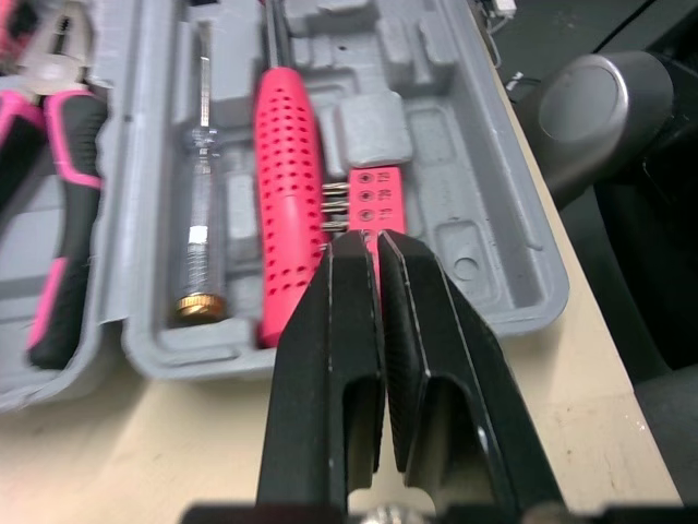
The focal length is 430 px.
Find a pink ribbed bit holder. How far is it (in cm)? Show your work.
Pixel: (375, 201)
Opposite edges: (348, 230), (405, 226)
Apparent size = √((405 - 348)² + (230 - 226)²) = 57 px
Physical size ≈ 1.8 cm
Distance from the camera = focal length · physical size / apparent size = 430 · 1.8 / 57 = 13.6 cm
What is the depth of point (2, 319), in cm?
14.0
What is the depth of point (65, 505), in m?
0.126
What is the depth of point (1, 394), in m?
0.125
